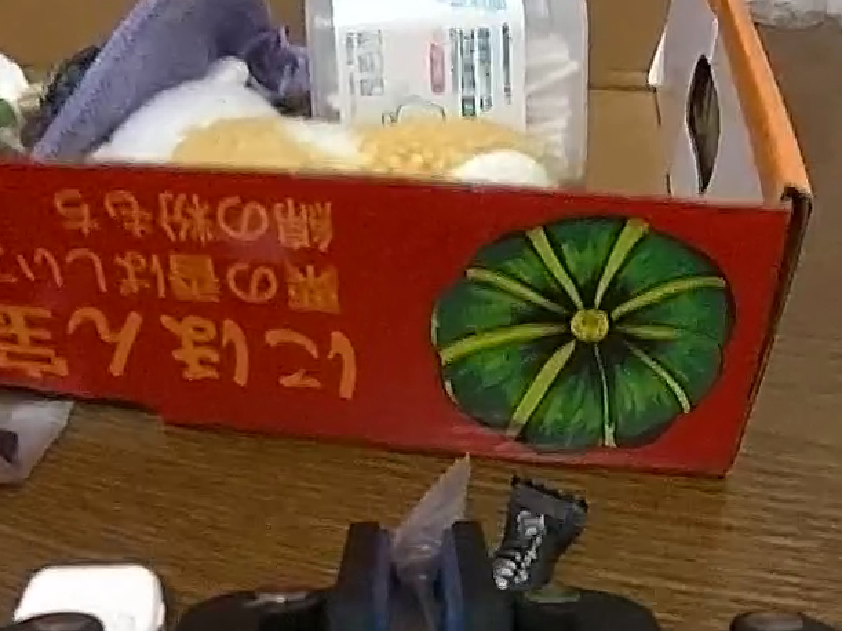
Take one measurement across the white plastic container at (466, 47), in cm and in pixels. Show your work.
True size ≈ 8.2 cm
Edges: (312, 77), (589, 77)
Apparent size = 589 - 312 = 277 px
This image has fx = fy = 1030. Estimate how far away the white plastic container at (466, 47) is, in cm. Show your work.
Distance = focal length · true size / apparent size = 1030 · 8.2 / 277 = 30.5 cm
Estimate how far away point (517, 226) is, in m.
0.19
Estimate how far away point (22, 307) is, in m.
0.22
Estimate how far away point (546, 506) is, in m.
0.20
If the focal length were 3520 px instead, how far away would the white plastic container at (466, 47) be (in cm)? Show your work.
Distance = focal length · true size / apparent size = 3520 · 8.2 / 277 = 104.2 cm
